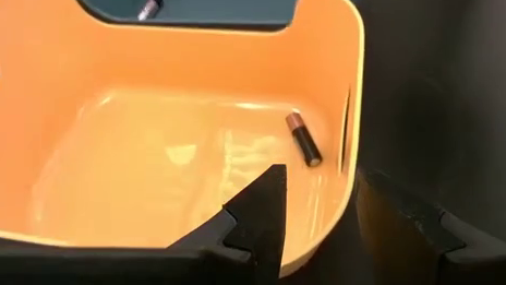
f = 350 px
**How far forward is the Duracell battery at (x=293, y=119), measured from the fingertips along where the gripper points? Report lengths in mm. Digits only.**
192

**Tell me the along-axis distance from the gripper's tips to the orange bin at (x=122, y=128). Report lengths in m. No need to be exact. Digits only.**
0.21

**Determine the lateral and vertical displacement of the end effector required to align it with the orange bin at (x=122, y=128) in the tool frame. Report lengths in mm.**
165 left, then 60 down

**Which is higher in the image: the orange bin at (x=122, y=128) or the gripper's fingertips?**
the orange bin at (x=122, y=128)

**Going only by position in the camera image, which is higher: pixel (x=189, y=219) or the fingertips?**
the fingertips

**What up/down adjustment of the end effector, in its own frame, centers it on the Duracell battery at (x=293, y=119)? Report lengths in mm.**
46 down

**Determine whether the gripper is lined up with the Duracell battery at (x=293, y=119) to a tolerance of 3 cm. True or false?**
false

